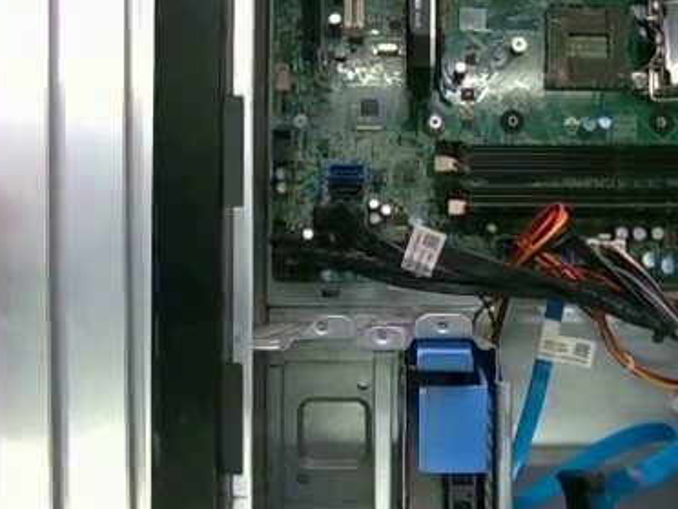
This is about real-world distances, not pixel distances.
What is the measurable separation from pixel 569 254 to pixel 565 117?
83 millimetres

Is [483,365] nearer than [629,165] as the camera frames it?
Yes

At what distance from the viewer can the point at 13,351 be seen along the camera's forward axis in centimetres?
39.1

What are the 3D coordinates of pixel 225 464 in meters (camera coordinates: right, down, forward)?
(-0.032, 0.059, 0.206)

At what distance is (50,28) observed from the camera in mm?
394

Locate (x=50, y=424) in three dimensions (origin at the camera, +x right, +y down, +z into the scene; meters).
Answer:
(-0.149, 0.088, 0.388)

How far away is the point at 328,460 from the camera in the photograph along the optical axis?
368 millimetres

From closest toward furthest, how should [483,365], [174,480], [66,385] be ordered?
1. [174,480]
2. [483,365]
3. [66,385]

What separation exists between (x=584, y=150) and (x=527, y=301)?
79mm

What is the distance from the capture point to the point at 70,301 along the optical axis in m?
0.39

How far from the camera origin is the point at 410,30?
0.29 m

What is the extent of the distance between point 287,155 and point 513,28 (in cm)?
12.9

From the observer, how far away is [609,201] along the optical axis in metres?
0.34

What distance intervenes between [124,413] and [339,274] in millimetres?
136

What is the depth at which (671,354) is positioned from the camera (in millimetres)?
354

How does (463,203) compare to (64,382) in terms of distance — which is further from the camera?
(64,382)

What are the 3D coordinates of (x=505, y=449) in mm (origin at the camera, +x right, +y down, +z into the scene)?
(52, 61, 221)

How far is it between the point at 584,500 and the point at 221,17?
16.4 cm

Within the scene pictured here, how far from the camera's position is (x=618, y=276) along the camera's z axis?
295mm

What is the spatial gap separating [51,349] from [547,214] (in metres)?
0.26

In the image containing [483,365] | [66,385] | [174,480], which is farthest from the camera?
[66,385]

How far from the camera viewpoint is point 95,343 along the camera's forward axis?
0.39m

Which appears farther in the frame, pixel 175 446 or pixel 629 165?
pixel 629 165
